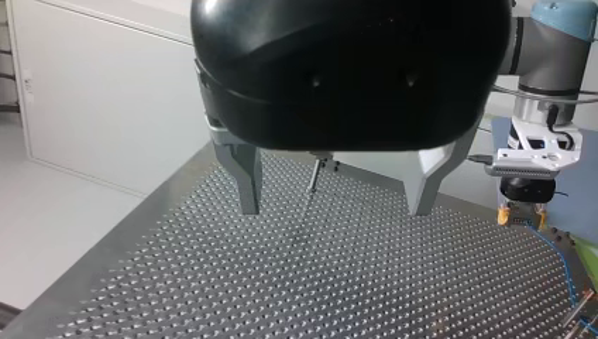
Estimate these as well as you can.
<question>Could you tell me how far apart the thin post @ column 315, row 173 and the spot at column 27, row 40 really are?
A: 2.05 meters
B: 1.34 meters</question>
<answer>B</answer>
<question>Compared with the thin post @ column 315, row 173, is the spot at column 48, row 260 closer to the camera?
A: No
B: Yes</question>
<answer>A</answer>
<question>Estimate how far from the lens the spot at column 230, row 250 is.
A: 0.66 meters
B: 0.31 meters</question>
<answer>A</answer>
